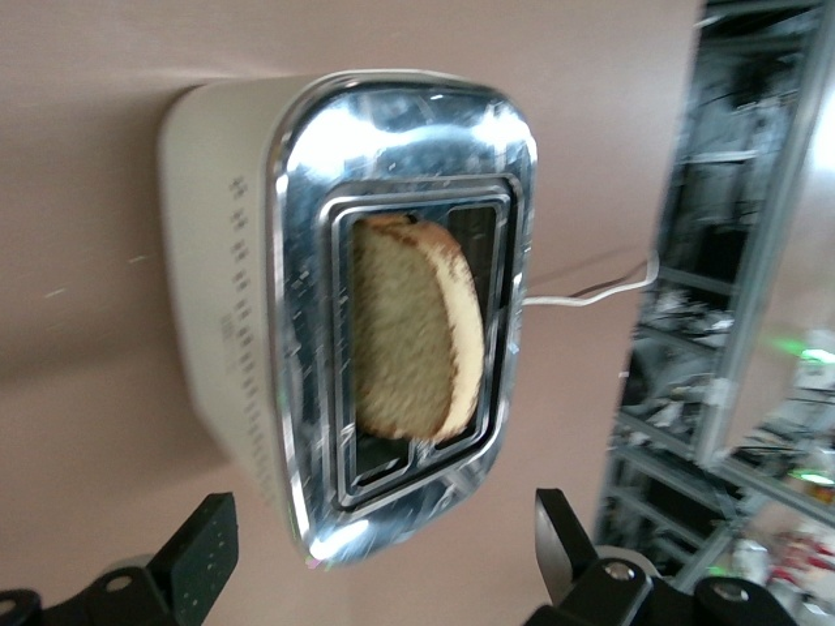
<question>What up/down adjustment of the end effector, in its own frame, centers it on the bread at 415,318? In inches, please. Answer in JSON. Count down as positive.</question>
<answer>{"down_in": -2.1}</answer>
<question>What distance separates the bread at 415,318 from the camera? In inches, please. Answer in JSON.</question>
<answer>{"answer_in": 8.4}</answer>
